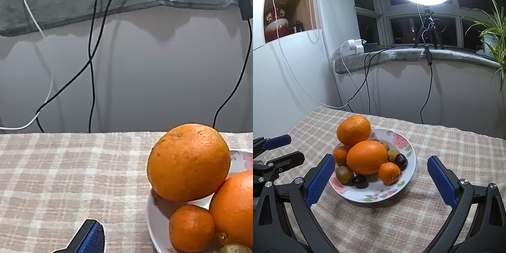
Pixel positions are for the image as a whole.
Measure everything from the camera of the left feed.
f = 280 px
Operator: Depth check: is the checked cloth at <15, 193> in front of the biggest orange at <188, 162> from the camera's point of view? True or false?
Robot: false
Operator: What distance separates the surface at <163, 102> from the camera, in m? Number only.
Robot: 0.535
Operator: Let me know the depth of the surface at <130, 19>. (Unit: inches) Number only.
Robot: 17.8
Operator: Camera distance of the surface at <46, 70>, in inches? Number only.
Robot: 20.2
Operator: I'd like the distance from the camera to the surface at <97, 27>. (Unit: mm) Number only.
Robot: 464
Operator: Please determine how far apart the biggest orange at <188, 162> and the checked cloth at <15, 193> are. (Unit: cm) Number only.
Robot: 20.6
